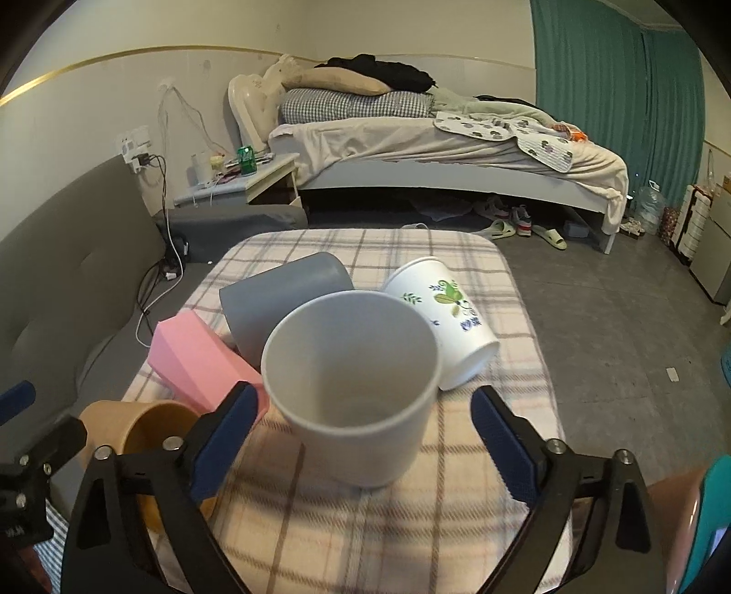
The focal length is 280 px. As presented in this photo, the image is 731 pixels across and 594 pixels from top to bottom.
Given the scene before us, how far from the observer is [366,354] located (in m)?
0.147

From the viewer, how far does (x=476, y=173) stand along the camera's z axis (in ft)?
3.809

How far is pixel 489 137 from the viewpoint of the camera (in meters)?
1.035

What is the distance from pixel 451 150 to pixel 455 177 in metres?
0.133

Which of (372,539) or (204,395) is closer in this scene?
(372,539)

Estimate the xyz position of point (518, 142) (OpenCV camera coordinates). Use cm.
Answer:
(70.7, -75.9, 99.7)

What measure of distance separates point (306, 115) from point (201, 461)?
1.636 metres

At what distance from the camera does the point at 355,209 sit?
5.375 feet

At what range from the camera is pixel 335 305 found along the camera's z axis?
5.32 inches

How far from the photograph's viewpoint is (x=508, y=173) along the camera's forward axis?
1.115 m

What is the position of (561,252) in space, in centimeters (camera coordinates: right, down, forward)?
(105.9, -29.3, 123.9)

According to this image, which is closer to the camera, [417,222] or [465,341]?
[465,341]

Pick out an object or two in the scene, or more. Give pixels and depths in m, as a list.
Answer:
- white printed paper cup [448, 320]: 0.179 m
- plaid-covered table [389, 539]: 0.125 m
- bed [434, 151]: 1.149 m
- light grey cup [357, 389]: 0.161 m

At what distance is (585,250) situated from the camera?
125.7 cm

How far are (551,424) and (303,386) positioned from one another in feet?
0.586

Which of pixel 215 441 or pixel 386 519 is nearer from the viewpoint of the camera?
pixel 215 441

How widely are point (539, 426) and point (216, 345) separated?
244mm

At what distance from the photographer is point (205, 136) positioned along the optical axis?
993mm
